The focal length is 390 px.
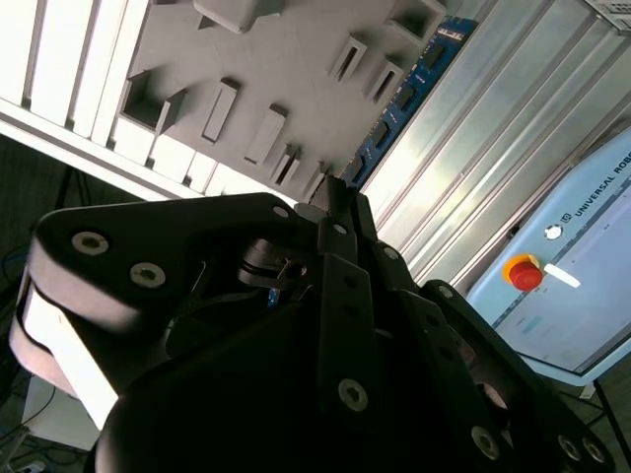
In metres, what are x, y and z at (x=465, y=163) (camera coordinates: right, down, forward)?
(0.148, -0.069, 0.379)

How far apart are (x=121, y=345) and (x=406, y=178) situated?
1.155 feet

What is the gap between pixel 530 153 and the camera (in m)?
0.37

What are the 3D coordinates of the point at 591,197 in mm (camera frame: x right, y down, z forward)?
(256, -34, 357)

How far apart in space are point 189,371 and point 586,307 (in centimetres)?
49.7

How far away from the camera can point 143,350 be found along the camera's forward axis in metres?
0.07

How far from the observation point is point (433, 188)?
39.5 centimetres

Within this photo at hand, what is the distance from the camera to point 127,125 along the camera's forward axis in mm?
369

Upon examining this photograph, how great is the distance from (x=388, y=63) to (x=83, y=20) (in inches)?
10.04

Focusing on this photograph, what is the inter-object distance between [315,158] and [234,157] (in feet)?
0.26

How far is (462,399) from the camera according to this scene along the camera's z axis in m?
0.07

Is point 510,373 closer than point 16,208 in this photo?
Yes

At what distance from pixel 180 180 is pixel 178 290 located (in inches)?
13.80

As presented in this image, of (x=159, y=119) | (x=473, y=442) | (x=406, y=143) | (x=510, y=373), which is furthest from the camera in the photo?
(x=406, y=143)

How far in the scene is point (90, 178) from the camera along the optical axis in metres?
1.22

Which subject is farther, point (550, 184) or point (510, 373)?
point (550, 184)

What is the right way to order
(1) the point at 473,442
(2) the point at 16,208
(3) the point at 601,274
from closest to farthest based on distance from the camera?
(1) the point at 473,442 < (3) the point at 601,274 < (2) the point at 16,208

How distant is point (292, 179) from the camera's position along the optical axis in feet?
1.27

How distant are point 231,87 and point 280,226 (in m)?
0.26

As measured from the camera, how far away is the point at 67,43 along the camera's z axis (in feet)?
1.08

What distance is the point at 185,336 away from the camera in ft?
0.26

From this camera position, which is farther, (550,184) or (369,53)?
(550,184)

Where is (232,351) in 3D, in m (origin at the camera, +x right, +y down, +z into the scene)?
(-0.015, 0.021, 0.069)
